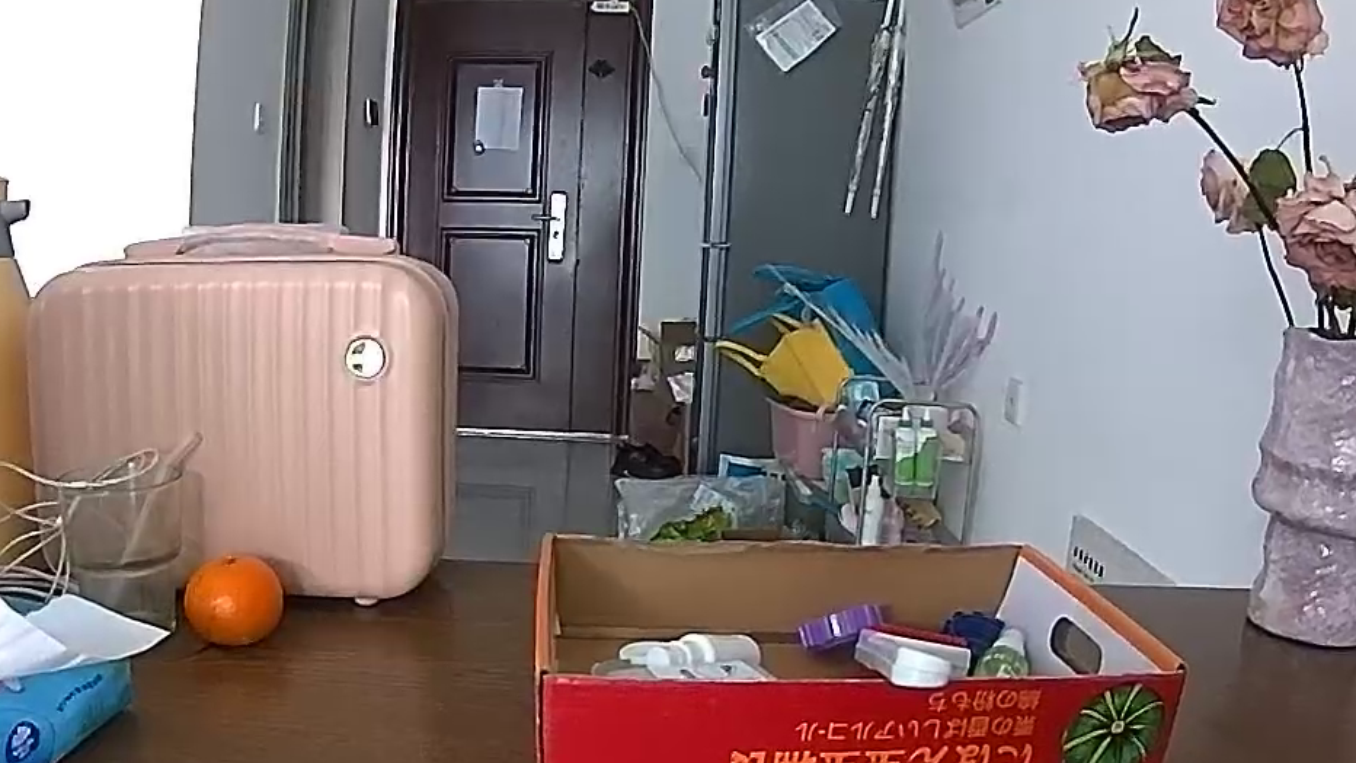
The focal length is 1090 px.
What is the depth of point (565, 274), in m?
4.971
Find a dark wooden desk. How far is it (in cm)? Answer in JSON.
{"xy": [431, 715], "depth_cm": 59.3}
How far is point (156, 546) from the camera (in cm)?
67.3
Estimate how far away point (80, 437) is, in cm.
68.7
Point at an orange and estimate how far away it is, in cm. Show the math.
Pixel: (234, 602)
Edges: (234, 555), (234, 647)
Size in pixels = 647 - 555 = 92 px
Real size: about 5.8 cm
Distance from the camera = focal length * real size / size in pixels = 1090 * 5.8 / 92 = 68.7 cm
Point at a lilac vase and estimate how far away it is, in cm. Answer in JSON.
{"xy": [1333, 481], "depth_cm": 70.9}
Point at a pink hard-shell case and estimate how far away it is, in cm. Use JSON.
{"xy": [242, 408], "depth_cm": 69.1}
